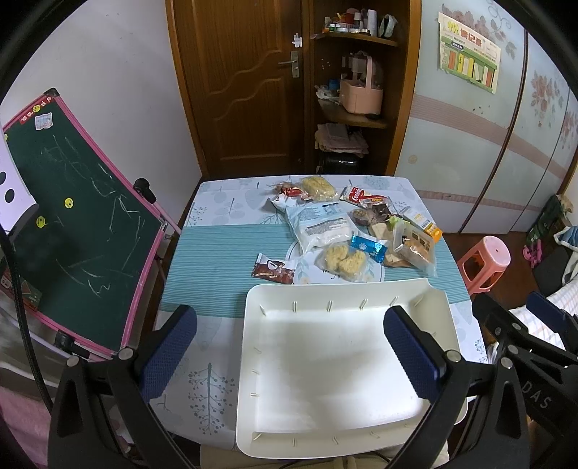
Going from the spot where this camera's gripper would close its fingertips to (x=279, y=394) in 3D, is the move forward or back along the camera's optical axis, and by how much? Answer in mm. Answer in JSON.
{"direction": "forward", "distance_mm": 153}

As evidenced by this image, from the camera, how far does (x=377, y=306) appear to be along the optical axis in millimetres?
364

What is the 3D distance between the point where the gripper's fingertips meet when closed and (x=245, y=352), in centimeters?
17.8

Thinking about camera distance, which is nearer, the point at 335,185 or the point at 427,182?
the point at 335,185

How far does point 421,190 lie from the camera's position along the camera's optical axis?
3.460 feet

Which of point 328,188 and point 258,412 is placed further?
point 328,188

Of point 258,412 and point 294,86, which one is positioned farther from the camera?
point 294,86

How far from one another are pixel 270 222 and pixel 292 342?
0.925 feet

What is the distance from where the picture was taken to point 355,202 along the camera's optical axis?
537 millimetres

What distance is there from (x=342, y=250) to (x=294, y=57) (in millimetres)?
1310

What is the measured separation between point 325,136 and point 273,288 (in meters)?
1.16

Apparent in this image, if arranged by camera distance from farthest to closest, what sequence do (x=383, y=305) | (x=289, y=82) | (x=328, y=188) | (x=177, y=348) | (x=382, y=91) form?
1. (x=289, y=82)
2. (x=382, y=91)
3. (x=328, y=188)
4. (x=383, y=305)
5. (x=177, y=348)

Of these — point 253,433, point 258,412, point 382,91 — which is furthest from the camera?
point 382,91

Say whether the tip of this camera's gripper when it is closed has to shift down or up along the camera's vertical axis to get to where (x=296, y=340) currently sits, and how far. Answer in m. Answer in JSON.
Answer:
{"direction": "down", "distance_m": 0.123}

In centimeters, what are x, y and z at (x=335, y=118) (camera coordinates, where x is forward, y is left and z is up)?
(88.5, -22.1, 58.0)

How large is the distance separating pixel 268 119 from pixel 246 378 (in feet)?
5.05

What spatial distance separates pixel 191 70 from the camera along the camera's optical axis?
103.9 cm

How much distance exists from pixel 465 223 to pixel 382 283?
1473 mm

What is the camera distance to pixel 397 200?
55.5cm

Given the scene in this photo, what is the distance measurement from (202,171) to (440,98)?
172.7cm

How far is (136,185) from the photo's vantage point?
0.60m

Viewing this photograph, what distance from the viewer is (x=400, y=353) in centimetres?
8.3

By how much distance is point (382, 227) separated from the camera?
0.47m

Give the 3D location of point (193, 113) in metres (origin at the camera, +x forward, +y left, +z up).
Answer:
(1.296, 0.676, 0.949)

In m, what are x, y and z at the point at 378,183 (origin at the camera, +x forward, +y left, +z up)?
(0.605, -0.271, 0.181)

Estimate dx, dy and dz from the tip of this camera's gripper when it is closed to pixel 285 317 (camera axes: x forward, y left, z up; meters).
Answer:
(0.236, 0.003, -0.090)

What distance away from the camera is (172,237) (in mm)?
1264
